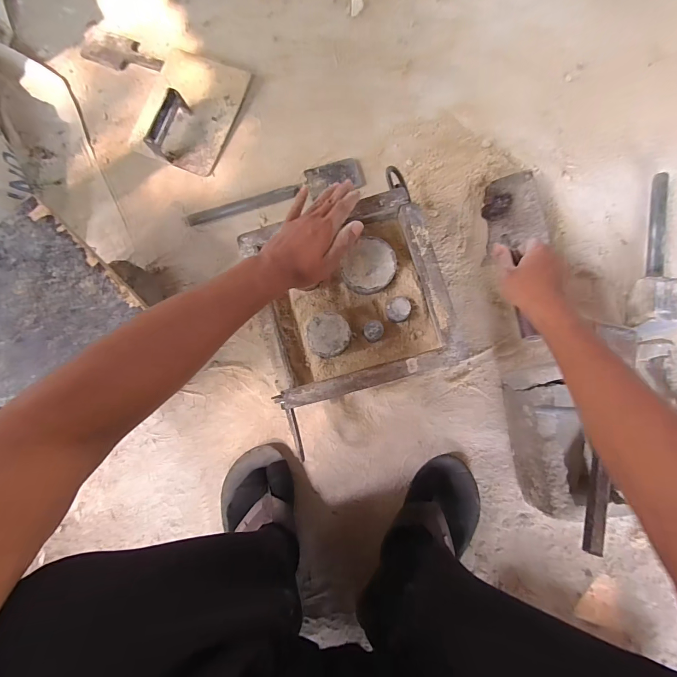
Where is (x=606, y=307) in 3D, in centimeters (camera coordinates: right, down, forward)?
(42.7, -5.0, 55.5)

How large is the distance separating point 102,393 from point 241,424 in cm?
35.3

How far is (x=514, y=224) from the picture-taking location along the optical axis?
0.546 m

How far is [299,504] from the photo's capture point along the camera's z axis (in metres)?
0.542

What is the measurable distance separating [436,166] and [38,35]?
80.6cm

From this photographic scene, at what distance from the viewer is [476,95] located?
2.007ft

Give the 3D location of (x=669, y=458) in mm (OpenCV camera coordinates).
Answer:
(256, 92, 269)

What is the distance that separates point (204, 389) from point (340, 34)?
68.4cm

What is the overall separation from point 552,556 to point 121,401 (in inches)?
24.27

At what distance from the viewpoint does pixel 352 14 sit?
25.29 inches

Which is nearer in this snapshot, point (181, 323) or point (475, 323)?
point (181, 323)

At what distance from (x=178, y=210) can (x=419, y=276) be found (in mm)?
435

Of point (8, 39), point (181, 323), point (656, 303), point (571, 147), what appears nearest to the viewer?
point (181, 323)

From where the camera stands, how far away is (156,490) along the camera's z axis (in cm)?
54.8

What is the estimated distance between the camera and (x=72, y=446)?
196 millimetres

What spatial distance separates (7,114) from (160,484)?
734mm

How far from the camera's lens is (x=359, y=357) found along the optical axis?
0.472m

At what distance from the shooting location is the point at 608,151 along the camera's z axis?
59.5cm

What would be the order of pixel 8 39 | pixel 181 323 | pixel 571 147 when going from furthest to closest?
pixel 8 39
pixel 571 147
pixel 181 323

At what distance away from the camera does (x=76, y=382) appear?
0.207 meters

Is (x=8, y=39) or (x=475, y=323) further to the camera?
(x=8, y=39)

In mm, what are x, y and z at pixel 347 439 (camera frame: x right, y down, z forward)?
(13, 159, 551)

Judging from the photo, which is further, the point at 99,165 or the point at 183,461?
the point at 99,165
